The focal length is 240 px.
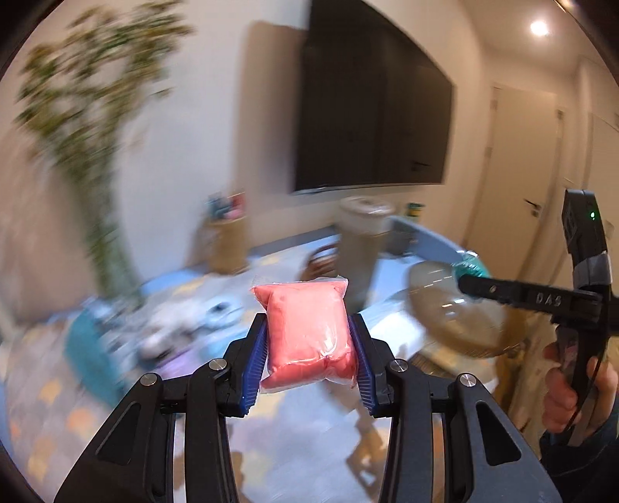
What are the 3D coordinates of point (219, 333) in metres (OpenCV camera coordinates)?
(-0.127, 0.109, 0.316)

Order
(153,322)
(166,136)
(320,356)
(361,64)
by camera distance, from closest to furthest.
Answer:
1. (320,356)
2. (153,322)
3. (166,136)
4. (361,64)

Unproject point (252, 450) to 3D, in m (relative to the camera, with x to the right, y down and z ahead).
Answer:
(-0.059, 0.207, 0.191)

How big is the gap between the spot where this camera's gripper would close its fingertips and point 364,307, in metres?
0.259

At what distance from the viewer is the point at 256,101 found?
1.370 ft

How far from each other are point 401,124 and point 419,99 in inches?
6.46

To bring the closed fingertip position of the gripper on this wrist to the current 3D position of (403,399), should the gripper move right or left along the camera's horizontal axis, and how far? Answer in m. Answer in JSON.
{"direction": "right", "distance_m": 0.029}

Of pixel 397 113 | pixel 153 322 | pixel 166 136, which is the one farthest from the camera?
pixel 397 113

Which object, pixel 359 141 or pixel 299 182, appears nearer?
pixel 299 182

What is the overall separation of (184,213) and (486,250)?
105.02 inches

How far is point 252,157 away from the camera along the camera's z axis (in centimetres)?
48.1

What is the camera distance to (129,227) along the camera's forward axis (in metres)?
0.360

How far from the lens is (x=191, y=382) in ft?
0.207

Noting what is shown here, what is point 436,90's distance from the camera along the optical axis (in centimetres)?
68.6

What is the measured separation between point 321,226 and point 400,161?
0.344m

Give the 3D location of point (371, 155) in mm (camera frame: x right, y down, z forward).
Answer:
(174, -276, 584)

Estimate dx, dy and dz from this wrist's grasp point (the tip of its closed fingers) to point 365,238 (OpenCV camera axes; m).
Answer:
(0.075, -0.059, 0.167)

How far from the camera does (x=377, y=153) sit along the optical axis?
0.599 meters

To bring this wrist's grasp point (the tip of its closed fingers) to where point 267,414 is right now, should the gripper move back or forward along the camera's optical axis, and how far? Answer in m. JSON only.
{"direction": "forward", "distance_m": 0.103}

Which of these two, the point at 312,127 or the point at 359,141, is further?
the point at 359,141

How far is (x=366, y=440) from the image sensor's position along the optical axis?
209 mm

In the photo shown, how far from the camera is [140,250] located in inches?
15.51

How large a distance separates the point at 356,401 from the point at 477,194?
2.629 metres

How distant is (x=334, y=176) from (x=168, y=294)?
43.3 cm

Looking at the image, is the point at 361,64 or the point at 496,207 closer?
the point at 361,64

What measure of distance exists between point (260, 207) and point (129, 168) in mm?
320

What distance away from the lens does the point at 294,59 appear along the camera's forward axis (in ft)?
1.333
